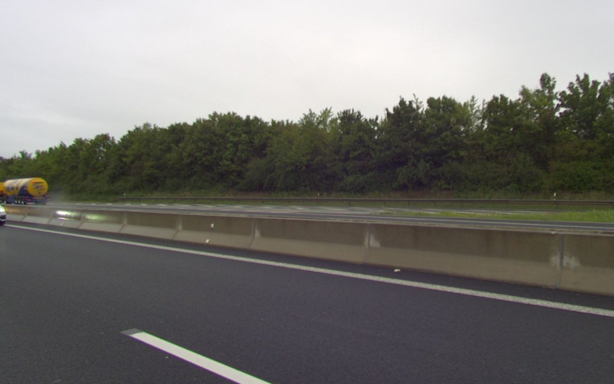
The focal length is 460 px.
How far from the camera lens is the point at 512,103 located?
45.1m

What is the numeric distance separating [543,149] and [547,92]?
656 cm

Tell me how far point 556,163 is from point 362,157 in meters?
20.6

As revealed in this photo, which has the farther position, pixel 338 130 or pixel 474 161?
pixel 338 130

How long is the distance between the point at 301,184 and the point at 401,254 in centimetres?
5001

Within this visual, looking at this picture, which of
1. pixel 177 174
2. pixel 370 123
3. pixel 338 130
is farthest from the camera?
pixel 177 174

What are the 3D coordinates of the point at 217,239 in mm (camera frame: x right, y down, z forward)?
(-2333, 1221, 12344)

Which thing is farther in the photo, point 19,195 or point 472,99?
point 19,195

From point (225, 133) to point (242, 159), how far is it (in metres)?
5.92

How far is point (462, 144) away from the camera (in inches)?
1866

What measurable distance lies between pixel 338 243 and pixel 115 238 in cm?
925

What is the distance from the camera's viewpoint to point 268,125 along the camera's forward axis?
66973 millimetres

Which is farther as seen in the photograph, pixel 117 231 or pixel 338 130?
pixel 338 130

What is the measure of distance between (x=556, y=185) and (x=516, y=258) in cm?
3945

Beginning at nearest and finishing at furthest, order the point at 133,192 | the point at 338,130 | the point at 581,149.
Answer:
the point at 581,149 < the point at 338,130 < the point at 133,192

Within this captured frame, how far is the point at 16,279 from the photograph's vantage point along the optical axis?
851 cm

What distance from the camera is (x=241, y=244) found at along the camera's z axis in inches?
457

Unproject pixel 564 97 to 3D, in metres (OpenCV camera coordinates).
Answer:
(25.00, -8.94, 43.48)

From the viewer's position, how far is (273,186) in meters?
61.2

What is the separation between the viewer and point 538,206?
1591 inches

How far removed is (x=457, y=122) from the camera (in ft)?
160

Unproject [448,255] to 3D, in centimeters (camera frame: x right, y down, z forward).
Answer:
(241, 104, 775)

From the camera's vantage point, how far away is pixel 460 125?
163ft
